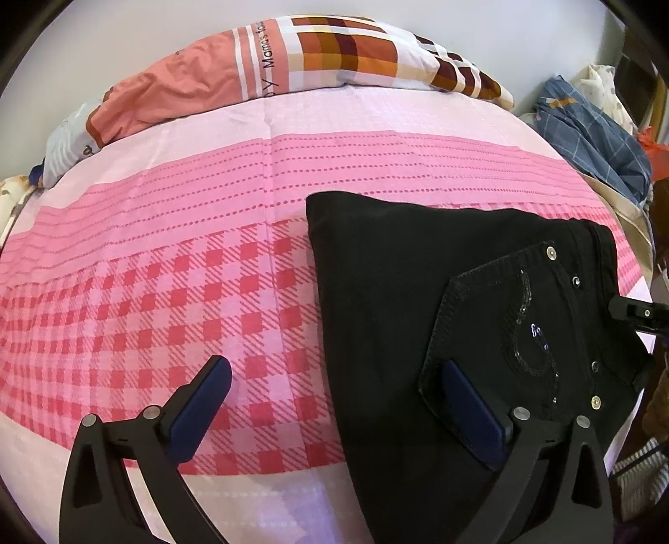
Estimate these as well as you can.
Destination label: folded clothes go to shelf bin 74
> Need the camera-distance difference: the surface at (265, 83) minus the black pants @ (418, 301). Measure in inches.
6.6 inches.
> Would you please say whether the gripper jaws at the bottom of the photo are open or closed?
The gripper jaws are open.
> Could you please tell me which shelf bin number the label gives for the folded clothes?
Shelf bin 74
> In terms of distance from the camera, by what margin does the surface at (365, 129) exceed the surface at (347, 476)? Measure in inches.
6.2 inches.
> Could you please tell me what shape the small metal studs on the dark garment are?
The small metal studs are round.
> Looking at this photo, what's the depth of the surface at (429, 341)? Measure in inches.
4.4 inches.
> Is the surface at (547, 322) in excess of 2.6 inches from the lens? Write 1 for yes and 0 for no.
1
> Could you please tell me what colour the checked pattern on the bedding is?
The checked pattern is pink and red.
